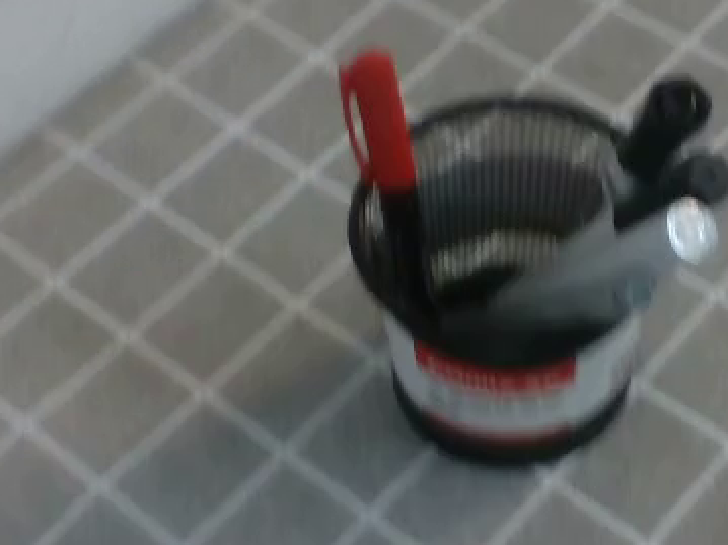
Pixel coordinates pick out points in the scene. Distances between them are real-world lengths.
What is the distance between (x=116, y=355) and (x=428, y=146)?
6.01 inches

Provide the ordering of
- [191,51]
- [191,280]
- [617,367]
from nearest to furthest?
[617,367], [191,280], [191,51]

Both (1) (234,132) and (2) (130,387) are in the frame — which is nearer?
(2) (130,387)

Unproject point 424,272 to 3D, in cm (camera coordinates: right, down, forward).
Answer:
(1.7, 0.0, 35.3)

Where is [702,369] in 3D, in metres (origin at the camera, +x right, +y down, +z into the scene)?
(0.116, 0.033, 0.416)

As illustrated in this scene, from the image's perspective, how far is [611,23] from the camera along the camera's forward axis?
50.4 cm

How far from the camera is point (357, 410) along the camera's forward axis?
424 millimetres

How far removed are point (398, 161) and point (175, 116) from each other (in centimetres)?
18.6

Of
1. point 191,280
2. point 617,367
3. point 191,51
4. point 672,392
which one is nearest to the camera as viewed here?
point 617,367

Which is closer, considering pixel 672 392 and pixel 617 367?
pixel 617 367

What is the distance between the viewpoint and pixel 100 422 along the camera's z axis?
1.423ft

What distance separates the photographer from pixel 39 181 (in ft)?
1.624

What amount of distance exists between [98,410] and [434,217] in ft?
0.474

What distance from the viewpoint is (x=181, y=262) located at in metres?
0.466

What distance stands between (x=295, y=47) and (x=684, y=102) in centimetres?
25.2

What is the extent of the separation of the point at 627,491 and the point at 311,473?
10.6cm

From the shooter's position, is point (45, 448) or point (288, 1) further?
point (288, 1)

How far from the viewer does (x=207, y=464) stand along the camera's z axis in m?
0.420

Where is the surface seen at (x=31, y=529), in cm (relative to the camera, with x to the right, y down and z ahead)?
(-11.0, 8.6, 41.5)

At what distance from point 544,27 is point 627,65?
40mm

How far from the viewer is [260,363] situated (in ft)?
1.439

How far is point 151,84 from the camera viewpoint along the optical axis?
515mm

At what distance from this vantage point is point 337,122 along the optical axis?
1.618 feet
